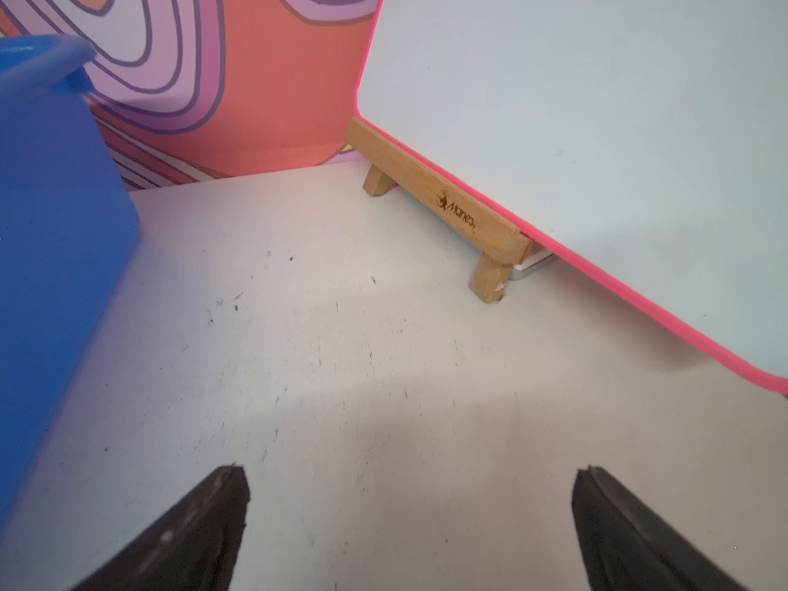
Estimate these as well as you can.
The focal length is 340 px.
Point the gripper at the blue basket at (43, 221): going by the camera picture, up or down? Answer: up
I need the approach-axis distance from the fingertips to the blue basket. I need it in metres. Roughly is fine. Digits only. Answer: 0.11
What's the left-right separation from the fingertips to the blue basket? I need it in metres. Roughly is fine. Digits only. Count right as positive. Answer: -0.20
